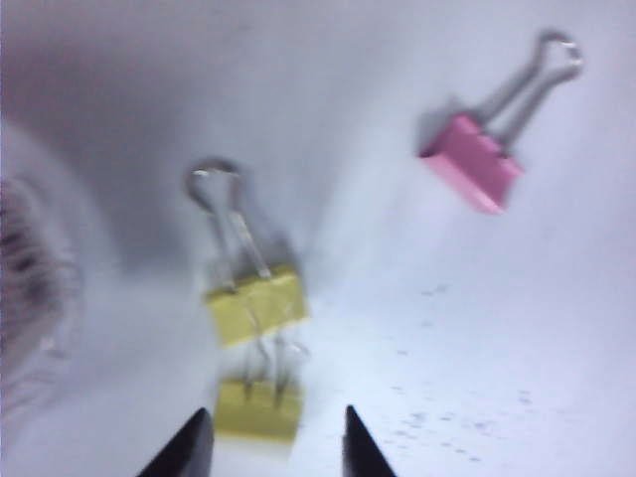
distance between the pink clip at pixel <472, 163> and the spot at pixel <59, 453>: 15.1 cm
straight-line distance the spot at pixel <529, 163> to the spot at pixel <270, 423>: 11.2 cm
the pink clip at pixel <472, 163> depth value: 12.2 cm
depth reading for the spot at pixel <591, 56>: 12.5 cm
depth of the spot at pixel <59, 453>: 14.0 cm
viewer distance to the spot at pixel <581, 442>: 16.6 cm
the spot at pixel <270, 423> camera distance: 14.4 cm
